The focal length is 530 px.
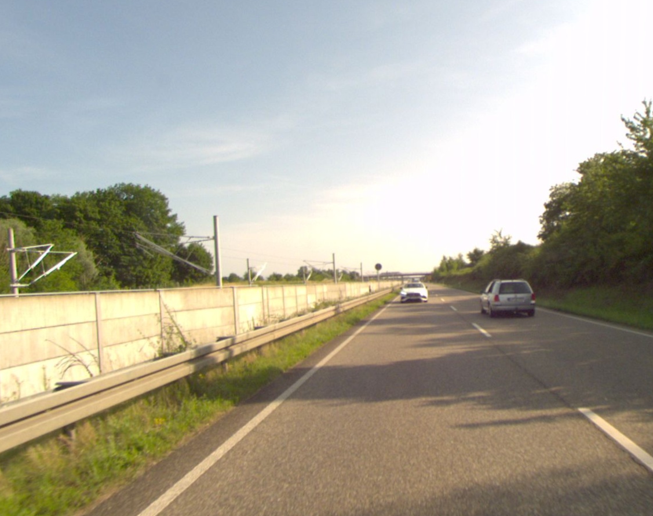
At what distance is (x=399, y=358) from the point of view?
433 inches

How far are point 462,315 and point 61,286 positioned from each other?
6833 centimetres

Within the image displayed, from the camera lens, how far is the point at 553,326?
15728 mm

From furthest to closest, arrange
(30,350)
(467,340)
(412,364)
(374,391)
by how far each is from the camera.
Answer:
(30,350) > (467,340) > (412,364) > (374,391)

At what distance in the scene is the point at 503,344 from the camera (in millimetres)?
12182

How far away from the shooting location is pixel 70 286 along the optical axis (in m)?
79.7

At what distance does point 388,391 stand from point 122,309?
681 inches

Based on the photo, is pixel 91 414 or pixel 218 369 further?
pixel 218 369

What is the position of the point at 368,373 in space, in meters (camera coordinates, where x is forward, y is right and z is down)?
(9.44, 0.85, 2.10)

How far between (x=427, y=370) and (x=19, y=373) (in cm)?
1310

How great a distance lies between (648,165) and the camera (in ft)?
69.1

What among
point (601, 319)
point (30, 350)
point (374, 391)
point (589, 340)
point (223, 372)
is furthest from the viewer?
point (30, 350)

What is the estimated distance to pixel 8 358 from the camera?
656 inches

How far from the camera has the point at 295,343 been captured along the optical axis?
13.3 metres

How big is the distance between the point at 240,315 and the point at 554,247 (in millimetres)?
21922

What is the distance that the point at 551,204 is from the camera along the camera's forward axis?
75251mm

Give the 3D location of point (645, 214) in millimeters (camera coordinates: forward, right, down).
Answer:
(21988, 14695, -1991)

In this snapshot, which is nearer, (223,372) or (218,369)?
(218,369)

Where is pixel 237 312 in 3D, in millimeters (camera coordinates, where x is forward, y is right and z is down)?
(30142, -4480, 3061)

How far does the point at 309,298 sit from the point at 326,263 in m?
20.3

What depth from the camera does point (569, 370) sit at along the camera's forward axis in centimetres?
842

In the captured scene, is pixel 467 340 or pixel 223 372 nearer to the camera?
pixel 223 372

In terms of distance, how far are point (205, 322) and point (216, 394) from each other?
21.1m
